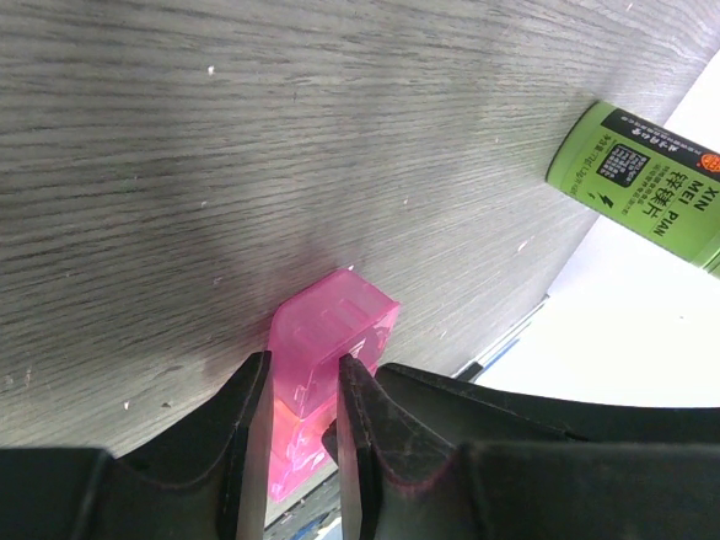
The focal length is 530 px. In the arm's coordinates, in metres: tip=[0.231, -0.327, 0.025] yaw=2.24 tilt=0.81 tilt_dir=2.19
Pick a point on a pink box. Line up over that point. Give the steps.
Pink box: pixel (337, 320)
Going straight down, the gripper lands at: (297, 361)
Offset right in the image ≈ 0.012 m
Offset up in the image ≈ 0.011 m
Image right, in the arm's axes = (cos(yaw), sin(yaw)) = (cos(2.24), sin(2.24)) = (-0.620, 0.784)
Image up, in the arm's axes = (-sin(yaw), cos(yaw)) = (-0.784, -0.620)
Move = offset right × image right + offset up × image up = 0.012 × (-0.620, 0.784) + 0.011 × (-0.784, -0.620) = (-0.016, 0.003) m
Target = tip + move = (0.231, -0.327) + (-0.016, 0.003) = (0.215, -0.324) m
Distance to move = √((-0.016)² + 0.003²) = 0.016 m
Lined up before the move (within 0.02 m)? 0.016 < 0.02, so yes
